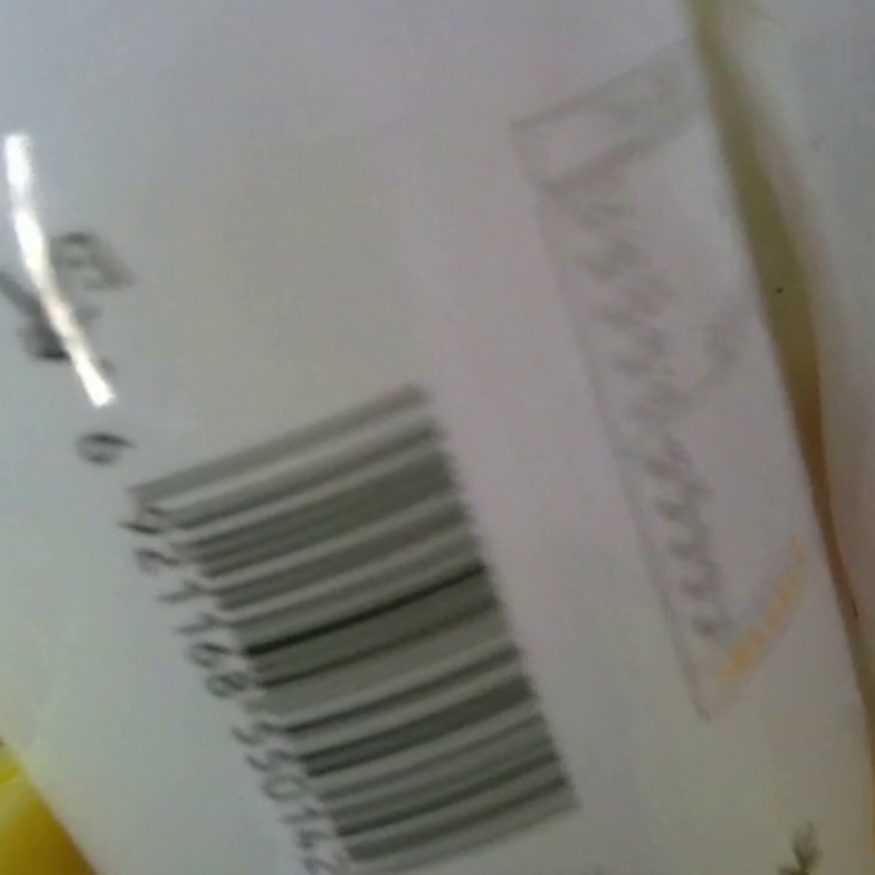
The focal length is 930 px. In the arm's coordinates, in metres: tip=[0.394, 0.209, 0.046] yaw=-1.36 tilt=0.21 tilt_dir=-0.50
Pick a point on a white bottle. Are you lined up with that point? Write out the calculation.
White bottle: at (324, 374)
Spot straight below the gripper: (474, 606)
Offset right in the image ≈ -0.013 m
Offset up in the image ≈ 0.051 m
Image right, in the arm's axes = (cos(yaw), sin(yaw)) = (cos(-1.36), sin(-1.36)) = (0.209, -0.978)
Image up, in the arm's axes = (-sin(yaw), cos(yaw)) = (0.978, 0.209)
Move = offset right × image right + offset up × image up = -0.013 × (0.209, -0.978) + 0.051 × (0.978, 0.209) = (0.047, 0.023) m
Goal = tip + move = (0.394, 0.209) + (0.047, 0.023) = (0.441, 0.232) m
Length of the move = √(0.047² + 0.023²) = 0.052 m
Lined up (within 0.02 m)? 0.052 ≥ 0.02, so no
